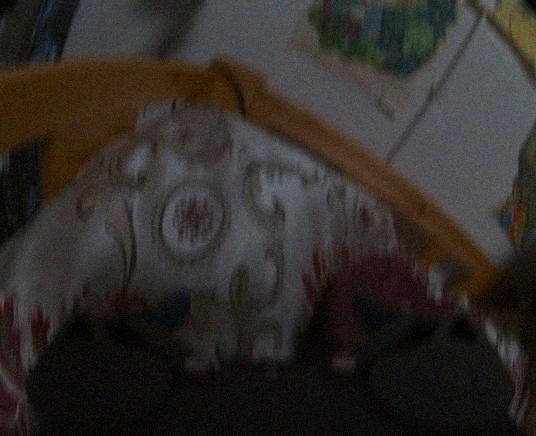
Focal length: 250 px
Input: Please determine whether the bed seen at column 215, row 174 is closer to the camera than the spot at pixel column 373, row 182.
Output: yes
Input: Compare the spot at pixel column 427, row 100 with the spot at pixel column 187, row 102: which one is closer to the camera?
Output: the spot at pixel column 187, row 102
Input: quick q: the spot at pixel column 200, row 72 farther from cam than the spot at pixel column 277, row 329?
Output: yes
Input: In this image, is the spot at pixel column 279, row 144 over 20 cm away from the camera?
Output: yes
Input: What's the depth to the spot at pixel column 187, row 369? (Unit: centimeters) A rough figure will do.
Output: roughly 6 cm
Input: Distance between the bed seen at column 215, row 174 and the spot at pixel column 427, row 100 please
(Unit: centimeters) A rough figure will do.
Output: roughly 45 cm
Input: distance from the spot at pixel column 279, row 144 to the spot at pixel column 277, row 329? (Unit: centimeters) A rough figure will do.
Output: roughly 23 cm
